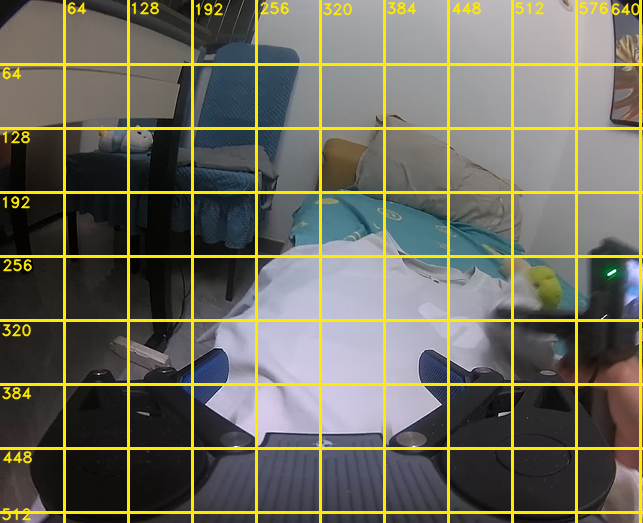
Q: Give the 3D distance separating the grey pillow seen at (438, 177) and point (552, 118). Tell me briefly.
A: roughly 79.8cm
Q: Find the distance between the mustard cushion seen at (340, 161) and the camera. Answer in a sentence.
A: It's roughly 102.5cm from the lens.
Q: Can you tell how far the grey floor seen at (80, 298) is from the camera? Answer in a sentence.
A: I'd say 74.8cm.
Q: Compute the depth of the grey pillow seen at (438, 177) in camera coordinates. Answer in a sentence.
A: I'd say 95.3cm.
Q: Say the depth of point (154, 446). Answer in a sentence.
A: It's 5.0cm away.
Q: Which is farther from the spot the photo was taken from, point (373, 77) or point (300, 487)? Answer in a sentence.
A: I think point (373, 77).
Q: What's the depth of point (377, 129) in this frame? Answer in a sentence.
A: It's 104.1cm away.
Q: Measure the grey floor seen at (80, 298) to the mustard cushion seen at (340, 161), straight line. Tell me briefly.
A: Straight line: 103.3cm.
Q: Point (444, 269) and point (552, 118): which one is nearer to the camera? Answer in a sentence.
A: Point (444, 269) is nearer.
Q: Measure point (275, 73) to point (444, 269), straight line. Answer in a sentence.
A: They're about 101.7cm apart.
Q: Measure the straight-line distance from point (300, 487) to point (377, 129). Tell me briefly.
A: Best guess: 118.9cm.
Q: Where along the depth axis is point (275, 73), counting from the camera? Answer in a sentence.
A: The depth is 97.2cm.
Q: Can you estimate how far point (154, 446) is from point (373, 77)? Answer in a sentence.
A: The distance is about 128.3cm.
